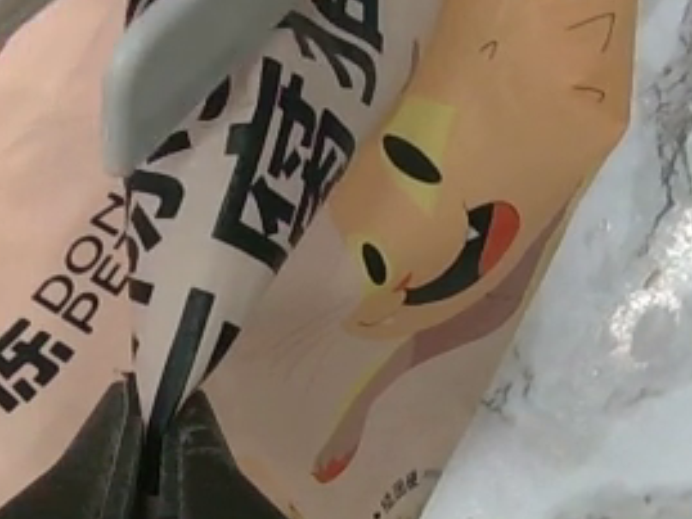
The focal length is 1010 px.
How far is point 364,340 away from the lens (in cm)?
19.8

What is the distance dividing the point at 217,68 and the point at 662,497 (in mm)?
226

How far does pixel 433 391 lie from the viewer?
233 mm

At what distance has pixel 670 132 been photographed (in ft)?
1.009

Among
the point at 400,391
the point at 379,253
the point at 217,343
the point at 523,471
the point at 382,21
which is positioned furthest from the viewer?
the point at 523,471

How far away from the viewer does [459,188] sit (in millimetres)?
204

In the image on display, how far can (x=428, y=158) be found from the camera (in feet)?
0.647

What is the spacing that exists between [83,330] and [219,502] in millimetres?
78

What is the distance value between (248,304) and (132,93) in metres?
0.036

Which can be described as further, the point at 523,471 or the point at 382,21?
the point at 523,471

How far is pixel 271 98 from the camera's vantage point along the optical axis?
0.135 meters

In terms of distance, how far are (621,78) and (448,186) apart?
5.8 centimetres

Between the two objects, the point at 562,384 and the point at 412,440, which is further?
the point at 562,384

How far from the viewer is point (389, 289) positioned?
19.7cm

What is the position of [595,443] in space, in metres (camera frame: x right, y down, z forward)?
(0.070, 0.053, 0.300)

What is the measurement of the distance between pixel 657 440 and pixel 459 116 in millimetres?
142

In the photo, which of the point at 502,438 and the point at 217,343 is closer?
the point at 217,343

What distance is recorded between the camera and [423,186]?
0.645 ft

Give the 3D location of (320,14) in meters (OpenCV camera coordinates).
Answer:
(-0.004, -0.035, 0.144)

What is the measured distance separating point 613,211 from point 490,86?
110 mm

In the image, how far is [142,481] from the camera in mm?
109

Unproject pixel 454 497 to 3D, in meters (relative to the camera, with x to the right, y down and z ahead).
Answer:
(0.031, 0.069, 0.297)

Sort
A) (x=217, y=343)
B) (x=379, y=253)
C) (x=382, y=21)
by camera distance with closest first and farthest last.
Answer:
1. (x=217, y=343)
2. (x=382, y=21)
3. (x=379, y=253)
